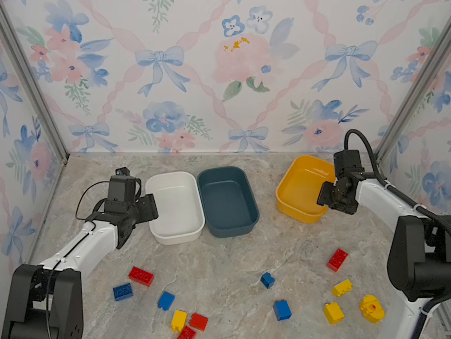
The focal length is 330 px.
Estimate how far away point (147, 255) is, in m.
0.98
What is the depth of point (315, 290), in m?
0.91
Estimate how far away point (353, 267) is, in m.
0.96
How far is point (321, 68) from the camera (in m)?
1.00
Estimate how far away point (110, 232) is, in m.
0.63
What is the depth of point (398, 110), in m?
1.11
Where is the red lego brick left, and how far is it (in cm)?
(140, 275), 91.1 cm
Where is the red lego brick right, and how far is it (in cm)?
(336, 261), 94.3 cm
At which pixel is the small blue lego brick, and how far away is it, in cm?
(268, 281), 89.6 cm
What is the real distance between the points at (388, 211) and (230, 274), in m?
0.46
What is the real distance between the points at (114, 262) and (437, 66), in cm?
109.1
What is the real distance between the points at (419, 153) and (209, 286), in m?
0.78
